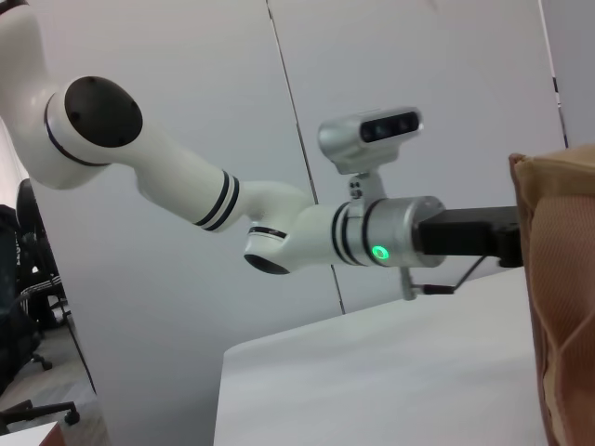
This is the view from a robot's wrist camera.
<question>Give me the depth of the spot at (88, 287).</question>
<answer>0.830 m</answer>
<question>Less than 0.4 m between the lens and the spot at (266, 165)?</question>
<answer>No</answer>
